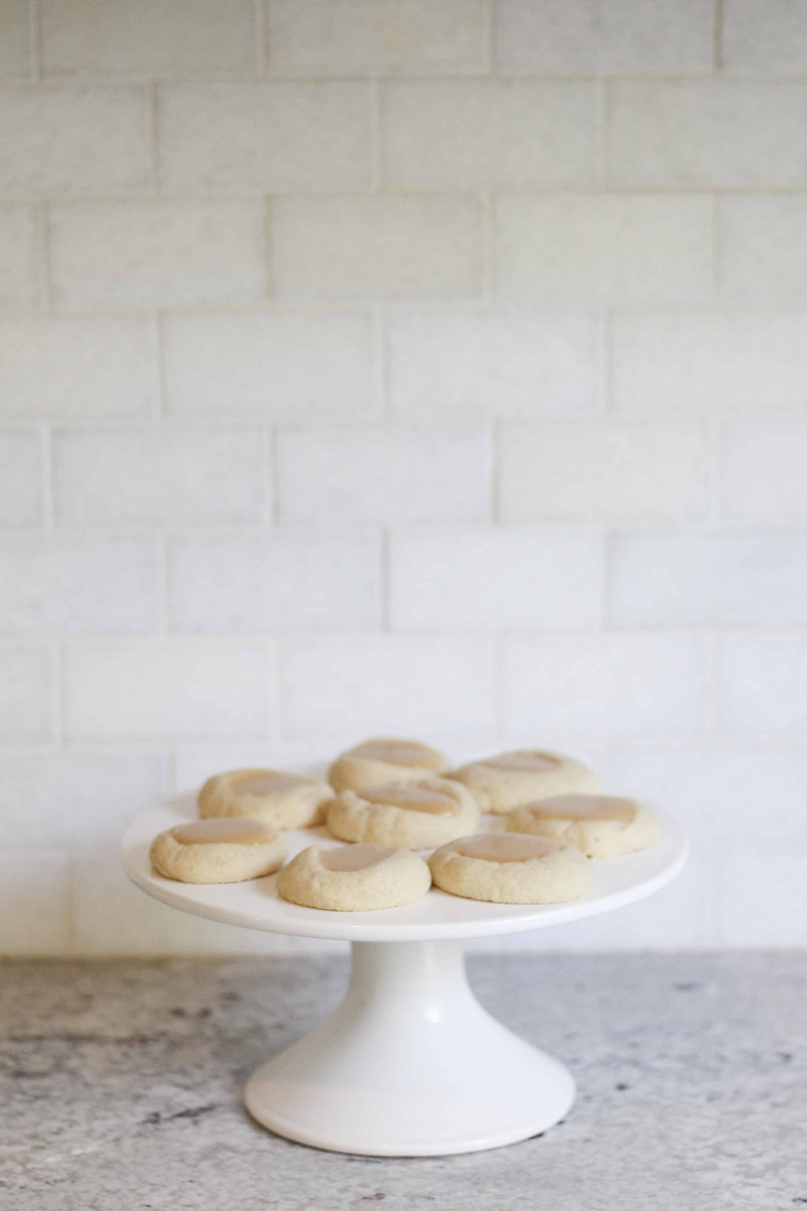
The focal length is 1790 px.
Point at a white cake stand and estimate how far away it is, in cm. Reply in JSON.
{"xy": [404, 1009], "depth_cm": 85.4}
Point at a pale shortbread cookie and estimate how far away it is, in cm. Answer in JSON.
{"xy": [511, 870], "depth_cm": 77.3}
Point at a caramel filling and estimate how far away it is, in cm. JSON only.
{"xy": [584, 808], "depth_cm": 84.4}
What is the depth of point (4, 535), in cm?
105.5
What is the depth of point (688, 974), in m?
1.044
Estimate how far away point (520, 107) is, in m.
1.026
